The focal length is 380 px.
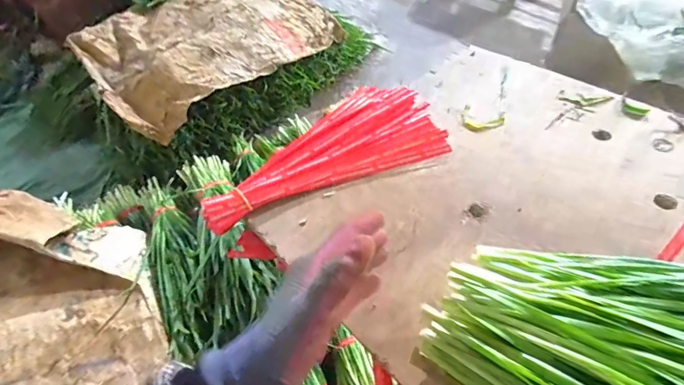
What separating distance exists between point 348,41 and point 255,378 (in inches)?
45.67

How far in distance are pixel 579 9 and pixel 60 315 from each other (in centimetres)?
167.6

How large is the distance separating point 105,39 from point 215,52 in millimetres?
365

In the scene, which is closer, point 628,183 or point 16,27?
point 628,183

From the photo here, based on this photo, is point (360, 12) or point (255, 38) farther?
point (360, 12)

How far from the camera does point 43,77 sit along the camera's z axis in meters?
1.518

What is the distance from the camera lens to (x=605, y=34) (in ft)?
3.963

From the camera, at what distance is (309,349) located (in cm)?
26.5

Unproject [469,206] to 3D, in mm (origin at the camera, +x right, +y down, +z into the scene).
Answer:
(153, 16, 457)

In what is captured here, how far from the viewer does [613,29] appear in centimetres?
119.6

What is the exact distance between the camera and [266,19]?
113.8 cm

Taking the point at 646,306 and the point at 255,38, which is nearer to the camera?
the point at 646,306

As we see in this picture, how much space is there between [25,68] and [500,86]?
1.827m

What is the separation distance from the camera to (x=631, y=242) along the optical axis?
1.332 ft

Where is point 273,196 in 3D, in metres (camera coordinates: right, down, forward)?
(-0.089, 0.006, 0.491)

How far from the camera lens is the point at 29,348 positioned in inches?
21.62

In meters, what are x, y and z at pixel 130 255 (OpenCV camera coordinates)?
(-0.413, 0.123, 0.745)

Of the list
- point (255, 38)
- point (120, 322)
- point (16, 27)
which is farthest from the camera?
point (16, 27)

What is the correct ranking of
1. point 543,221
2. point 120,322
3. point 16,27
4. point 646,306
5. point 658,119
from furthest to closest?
point 16,27
point 120,322
point 658,119
point 543,221
point 646,306

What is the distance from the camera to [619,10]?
47.84 inches

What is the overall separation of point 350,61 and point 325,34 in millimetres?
120

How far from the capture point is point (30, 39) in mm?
1524

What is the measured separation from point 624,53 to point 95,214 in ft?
5.036
